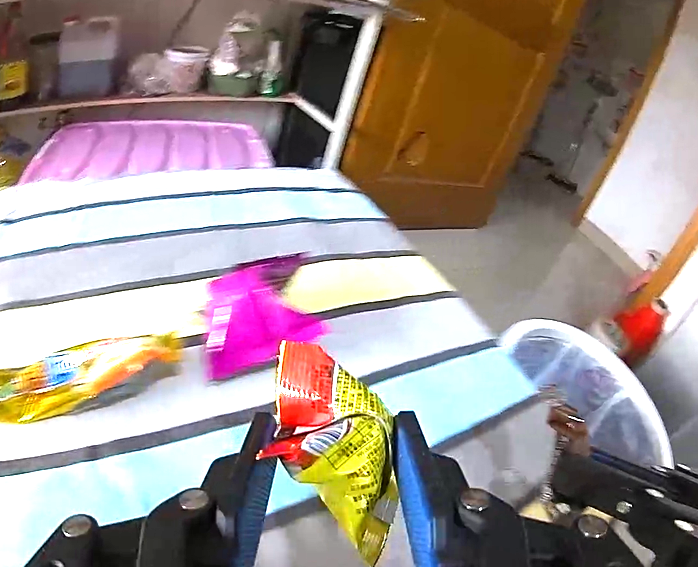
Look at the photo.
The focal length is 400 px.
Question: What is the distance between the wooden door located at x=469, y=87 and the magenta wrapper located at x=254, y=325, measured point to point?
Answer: 48.3 inches.

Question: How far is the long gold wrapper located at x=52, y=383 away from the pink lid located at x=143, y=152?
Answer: 29.5 inches.

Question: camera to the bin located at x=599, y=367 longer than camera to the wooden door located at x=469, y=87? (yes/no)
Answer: No.

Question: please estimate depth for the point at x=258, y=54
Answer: 37.4 inches.

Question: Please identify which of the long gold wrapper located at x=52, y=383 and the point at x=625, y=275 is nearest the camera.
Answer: The long gold wrapper located at x=52, y=383.

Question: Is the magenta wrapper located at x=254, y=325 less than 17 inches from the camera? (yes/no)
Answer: Yes.

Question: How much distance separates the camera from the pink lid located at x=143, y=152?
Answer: 29.2 inches.

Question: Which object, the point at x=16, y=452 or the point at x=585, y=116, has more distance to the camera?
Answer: The point at x=585, y=116.

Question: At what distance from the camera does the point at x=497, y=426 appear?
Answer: 8.4 inches.

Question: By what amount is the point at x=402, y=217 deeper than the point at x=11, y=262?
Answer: 47.4 inches.

